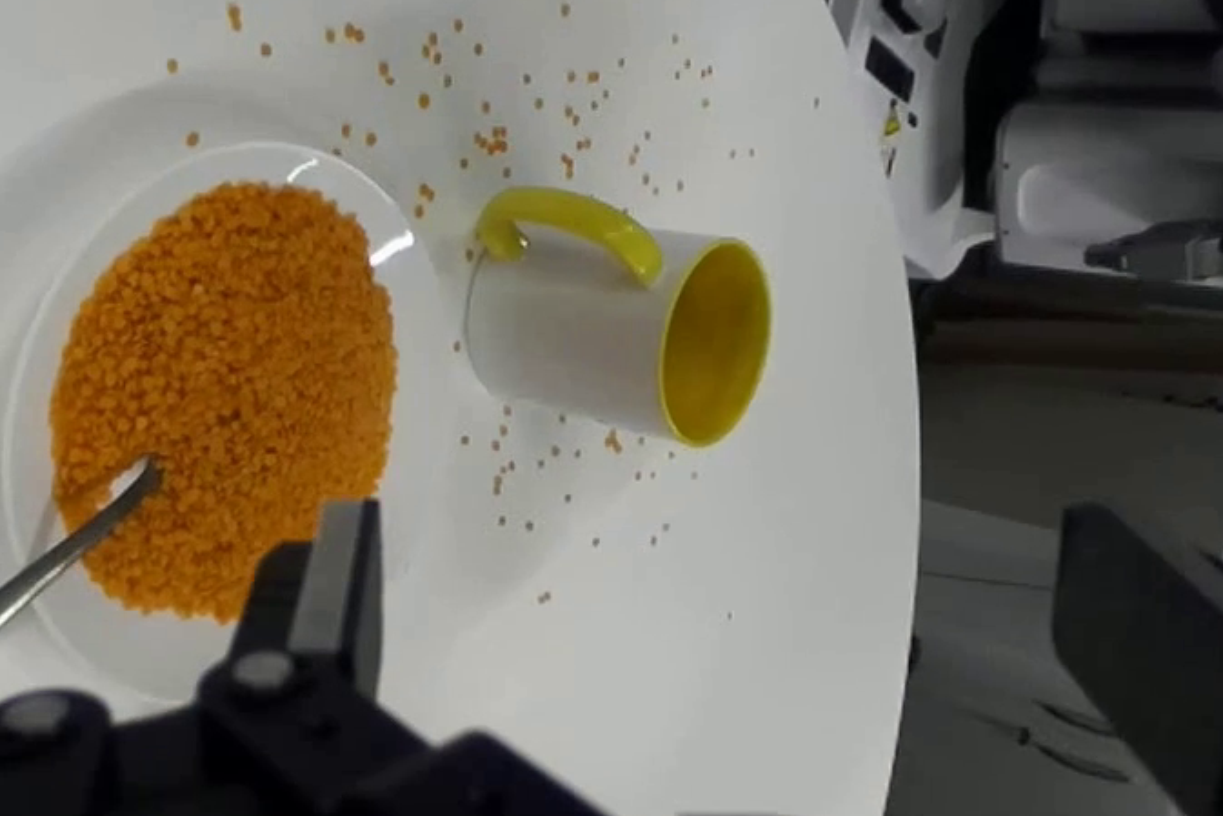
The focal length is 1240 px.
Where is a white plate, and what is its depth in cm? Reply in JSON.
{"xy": [151, 653], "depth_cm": 40.0}
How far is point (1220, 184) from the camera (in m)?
1.647
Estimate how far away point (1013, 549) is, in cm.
230.1
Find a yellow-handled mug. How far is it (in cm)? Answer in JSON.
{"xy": [620, 308], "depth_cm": 45.6}
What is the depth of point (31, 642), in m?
0.379
